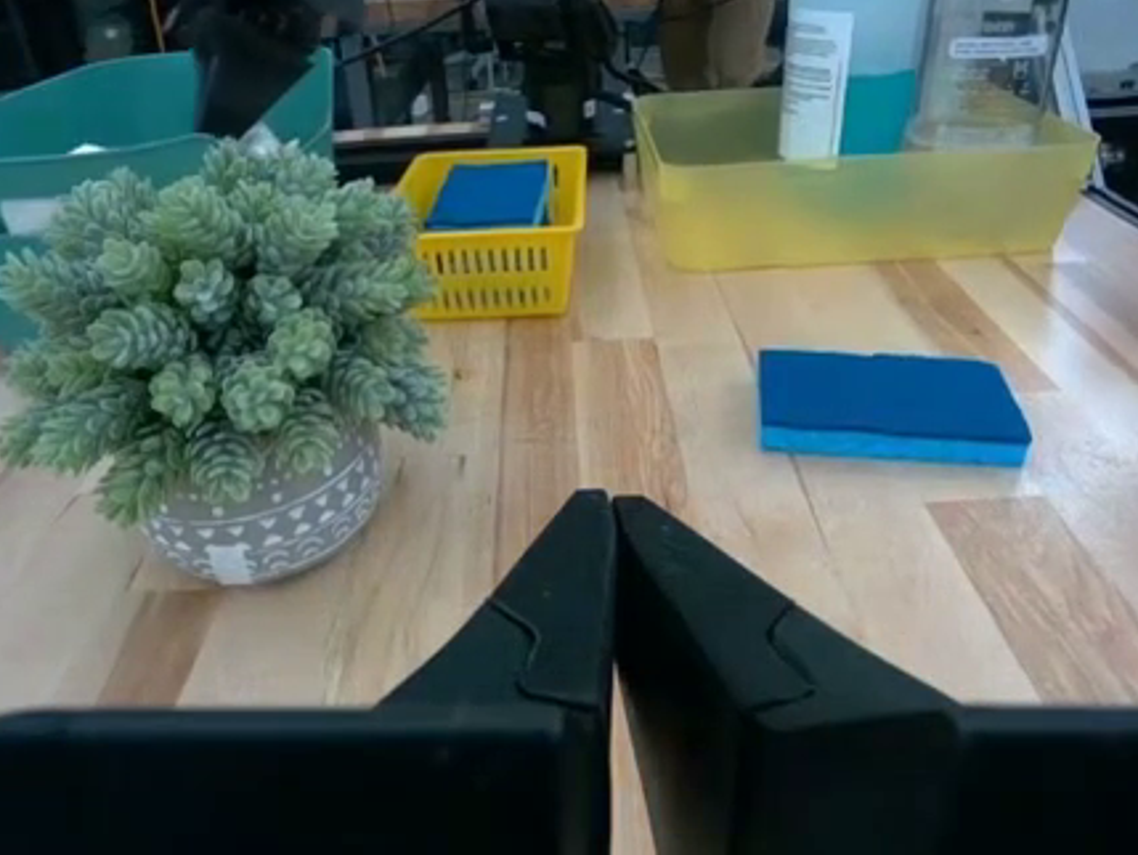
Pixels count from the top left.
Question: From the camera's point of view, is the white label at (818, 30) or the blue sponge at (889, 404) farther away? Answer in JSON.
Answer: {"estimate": "white label"}

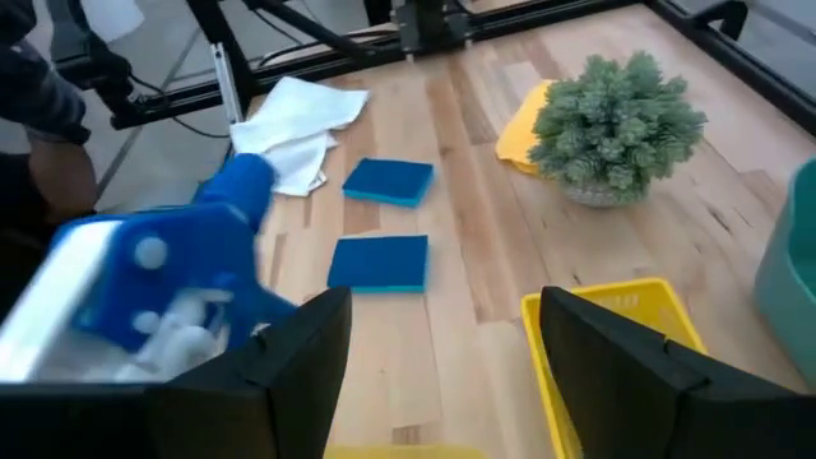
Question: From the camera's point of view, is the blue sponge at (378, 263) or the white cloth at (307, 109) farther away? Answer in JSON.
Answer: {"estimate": "white cloth"}

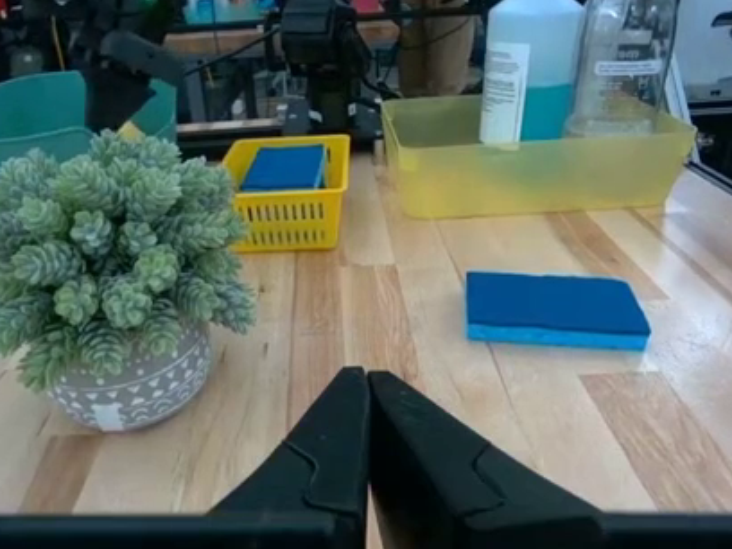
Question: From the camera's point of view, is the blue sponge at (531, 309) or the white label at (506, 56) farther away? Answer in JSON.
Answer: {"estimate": "white label"}

